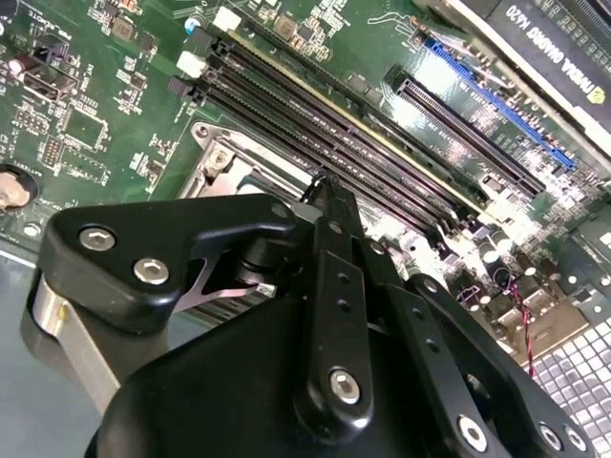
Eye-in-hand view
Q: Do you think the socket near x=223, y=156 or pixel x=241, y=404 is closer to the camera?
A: Pixel x=241, y=404.
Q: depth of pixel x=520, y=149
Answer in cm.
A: 17.8 cm from the camera.
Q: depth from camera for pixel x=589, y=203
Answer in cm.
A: Looks like 19.5 cm.
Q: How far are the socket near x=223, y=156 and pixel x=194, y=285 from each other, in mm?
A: I get 90 mm.
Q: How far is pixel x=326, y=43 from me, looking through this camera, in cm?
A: The camera is 15.2 cm from pixel x=326, y=43.
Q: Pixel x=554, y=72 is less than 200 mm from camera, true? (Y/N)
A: Y
